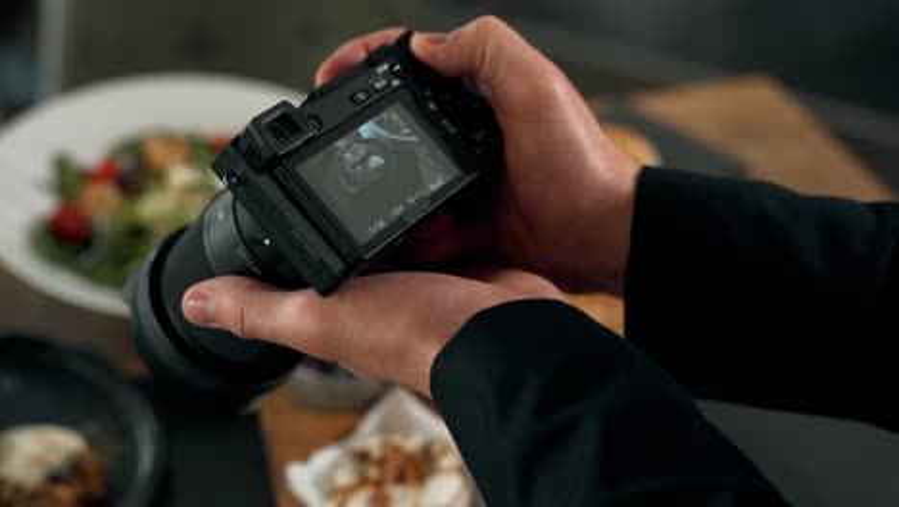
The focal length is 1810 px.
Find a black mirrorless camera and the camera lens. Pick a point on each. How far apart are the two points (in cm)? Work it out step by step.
Black mirrorless camera: at (312, 210), depth ~ 70.3 cm
Camera lens: at (198, 344), depth ~ 77.9 cm
Offset across the image ~ 7.8 cm
Depth offset = 77.9 - 70.3 = 7.6 cm
Straight-line distance = sqrt(offset across the image**2 + depth offset**2) = sqrt(7.8**2 + 7.6**2) = 10.9 cm
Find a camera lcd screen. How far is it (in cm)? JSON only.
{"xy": [379, 171], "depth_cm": 72.9}
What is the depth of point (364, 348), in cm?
74.8
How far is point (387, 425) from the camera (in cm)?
99.0
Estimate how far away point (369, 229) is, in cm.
71.2
